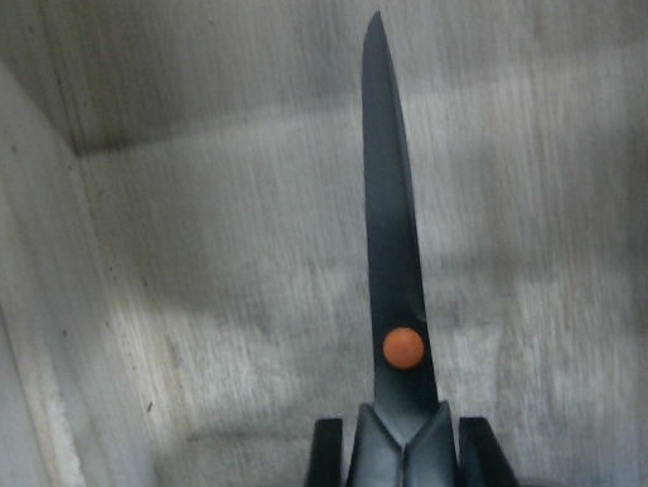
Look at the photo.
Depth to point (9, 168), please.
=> It's 15.5 cm away.
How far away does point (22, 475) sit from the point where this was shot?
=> It's about 15.2 cm away.
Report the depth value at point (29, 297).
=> 15.6 cm, roughly.
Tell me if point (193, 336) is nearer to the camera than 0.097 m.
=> no
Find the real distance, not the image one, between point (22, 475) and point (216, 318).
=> Just about 6.5 cm.
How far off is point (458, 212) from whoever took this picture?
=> Around 17.0 cm.
